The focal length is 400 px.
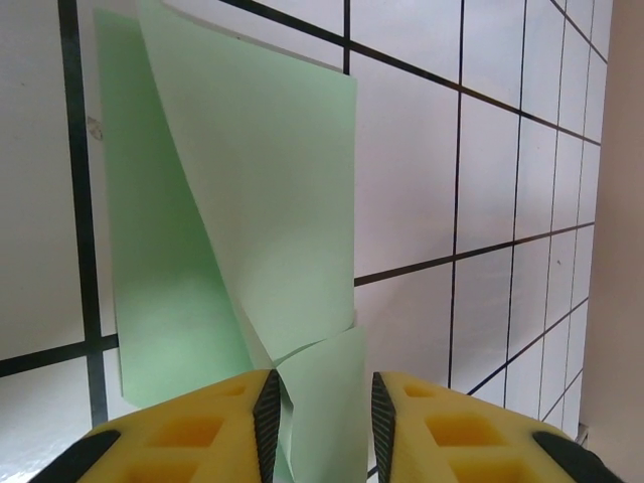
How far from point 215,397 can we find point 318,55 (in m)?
0.128

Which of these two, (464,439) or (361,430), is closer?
(464,439)

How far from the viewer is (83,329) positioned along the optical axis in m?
0.102

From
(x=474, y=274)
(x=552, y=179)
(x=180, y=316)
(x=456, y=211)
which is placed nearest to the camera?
(x=180, y=316)

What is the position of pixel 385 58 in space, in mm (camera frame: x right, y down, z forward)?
(30, -84, 180)

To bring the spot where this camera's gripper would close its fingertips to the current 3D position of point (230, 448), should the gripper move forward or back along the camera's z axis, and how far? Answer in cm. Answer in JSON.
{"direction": "back", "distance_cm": 3.4}

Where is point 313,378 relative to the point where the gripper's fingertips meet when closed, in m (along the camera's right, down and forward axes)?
(-0.004, 0.021, 0.069)

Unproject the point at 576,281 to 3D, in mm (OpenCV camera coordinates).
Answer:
(307, 45, 473)

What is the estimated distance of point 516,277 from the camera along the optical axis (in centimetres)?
32.5

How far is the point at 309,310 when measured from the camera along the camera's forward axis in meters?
0.158

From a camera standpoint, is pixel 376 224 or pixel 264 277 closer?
pixel 264 277

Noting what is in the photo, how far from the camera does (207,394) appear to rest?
7.7cm

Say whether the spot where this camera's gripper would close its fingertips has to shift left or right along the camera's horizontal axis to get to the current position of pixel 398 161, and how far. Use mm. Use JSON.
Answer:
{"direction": "right", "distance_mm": 37}

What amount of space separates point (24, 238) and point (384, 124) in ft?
0.476

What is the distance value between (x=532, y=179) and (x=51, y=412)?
0.354m

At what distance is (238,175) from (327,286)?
0.199 feet

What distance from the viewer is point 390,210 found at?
19.2 centimetres

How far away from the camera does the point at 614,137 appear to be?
0.540 m

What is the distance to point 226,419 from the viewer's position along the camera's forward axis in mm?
69

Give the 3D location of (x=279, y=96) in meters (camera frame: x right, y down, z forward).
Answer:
(-0.014, -0.052, 0.139)

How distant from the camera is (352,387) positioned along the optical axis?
0.182 meters

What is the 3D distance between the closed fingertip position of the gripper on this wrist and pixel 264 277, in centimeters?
5.7

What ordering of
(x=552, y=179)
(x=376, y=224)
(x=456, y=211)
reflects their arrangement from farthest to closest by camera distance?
1. (x=552, y=179)
2. (x=456, y=211)
3. (x=376, y=224)

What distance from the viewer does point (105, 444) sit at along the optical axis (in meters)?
0.060

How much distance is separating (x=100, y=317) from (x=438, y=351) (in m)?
0.192

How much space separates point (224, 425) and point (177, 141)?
0.265ft

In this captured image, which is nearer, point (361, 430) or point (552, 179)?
point (361, 430)
